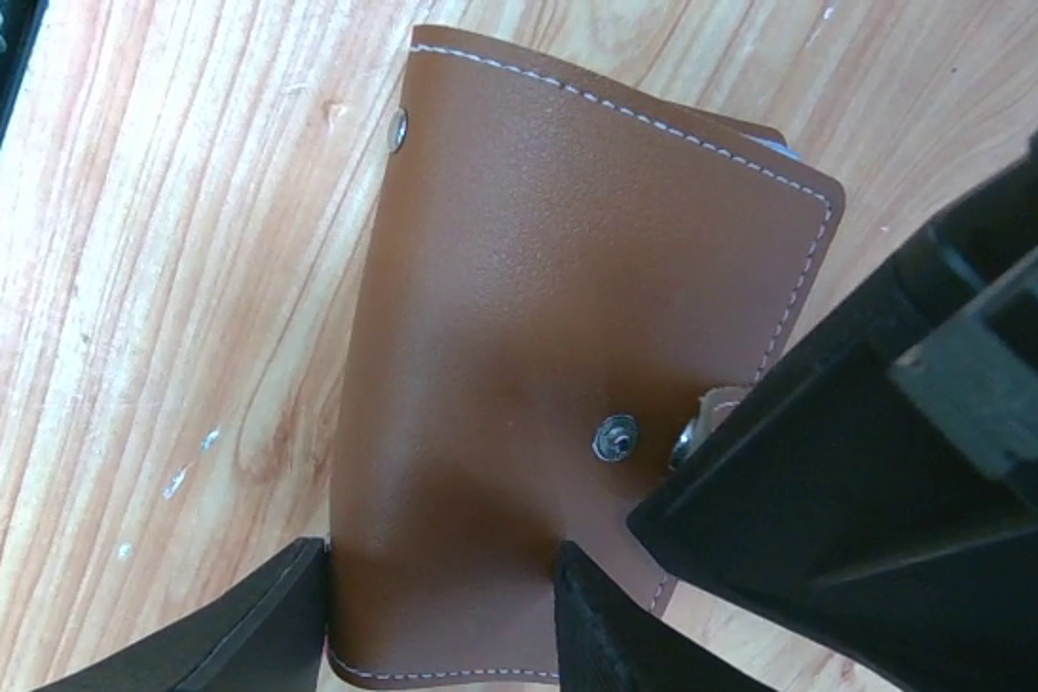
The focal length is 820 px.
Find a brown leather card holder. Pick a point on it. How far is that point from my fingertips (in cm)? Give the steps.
Where the fingertips would meet: at (434, 558), depth ≈ 14.9 cm
Brown leather card holder: at (606, 228), depth ≈ 12.9 cm
Ahead = object depth − fingertip depth = 12.9 − 14.9 = -2.0 cm
Right of the fingertips ≈ 2.8 cm
Down from the fingertips ≈ -5.5 cm
Distance = √(ahead² + right² + down²) = √((-2.0)² + 2.8² + (-5.5)²) = 6.5 cm
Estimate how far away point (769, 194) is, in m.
0.137
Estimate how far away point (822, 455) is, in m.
0.096
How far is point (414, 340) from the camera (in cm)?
12.8
